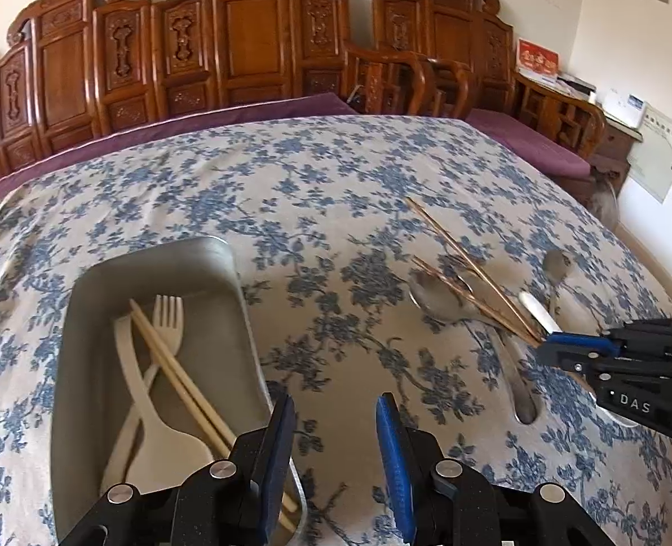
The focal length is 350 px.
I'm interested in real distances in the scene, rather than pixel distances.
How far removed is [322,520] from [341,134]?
1.794 ft

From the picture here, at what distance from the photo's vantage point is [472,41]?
1192mm

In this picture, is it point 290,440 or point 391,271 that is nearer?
point 290,440

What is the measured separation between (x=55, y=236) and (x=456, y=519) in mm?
476

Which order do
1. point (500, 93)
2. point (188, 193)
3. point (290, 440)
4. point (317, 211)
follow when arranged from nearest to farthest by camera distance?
point (290, 440) < point (317, 211) < point (188, 193) < point (500, 93)

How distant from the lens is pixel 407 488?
7.0 cm

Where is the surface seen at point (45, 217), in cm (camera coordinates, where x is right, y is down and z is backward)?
(-41.4, -9.7, -36.4)

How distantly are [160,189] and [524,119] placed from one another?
4.996 ft

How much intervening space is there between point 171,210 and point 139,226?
4.2 cm

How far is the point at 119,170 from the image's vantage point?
1.481 ft

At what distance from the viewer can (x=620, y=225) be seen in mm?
1371

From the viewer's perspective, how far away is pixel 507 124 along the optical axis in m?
1.139

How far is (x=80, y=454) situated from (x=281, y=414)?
0.460 feet

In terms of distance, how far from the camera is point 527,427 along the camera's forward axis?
0.192 metres

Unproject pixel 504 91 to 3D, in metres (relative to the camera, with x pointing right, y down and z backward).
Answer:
(0.777, -0.877, -1.331)

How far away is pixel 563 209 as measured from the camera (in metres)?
0.444

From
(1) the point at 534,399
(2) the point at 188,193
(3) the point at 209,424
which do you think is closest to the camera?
(3) the point at 209,424

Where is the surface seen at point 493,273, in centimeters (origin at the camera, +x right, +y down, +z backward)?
(15.1, -0.3, -31.0)

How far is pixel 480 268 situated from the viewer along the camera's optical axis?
30.6 centimetres

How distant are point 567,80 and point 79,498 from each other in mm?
2113

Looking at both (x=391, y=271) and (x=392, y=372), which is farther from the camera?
(x=391, y=271)

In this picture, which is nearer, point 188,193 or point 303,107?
point 188,193

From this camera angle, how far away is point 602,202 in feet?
4.413
